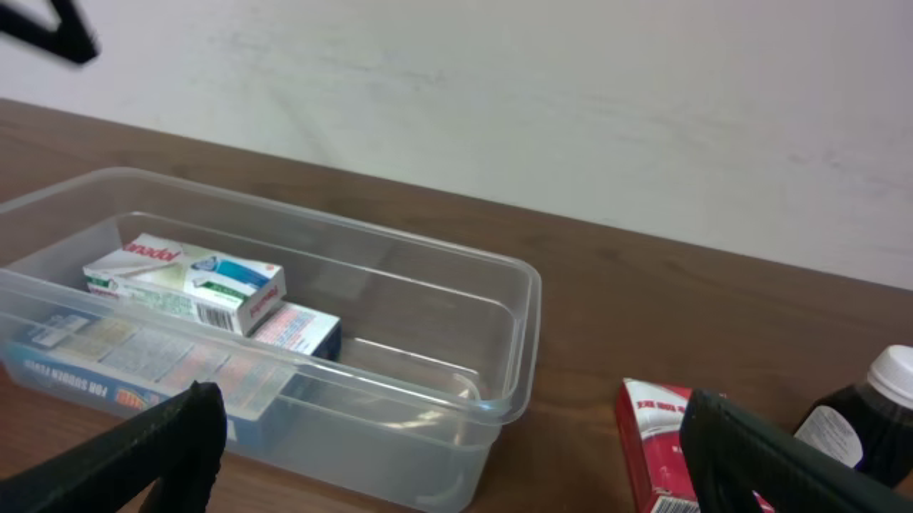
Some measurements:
If the robot kept only the left half of the image, would the white box at (197, 284) still be visible? -> yes
To push the white box at (197, 284) off the nearer of the photo's left and right edges, which side of it do I poke, left or right? -> right
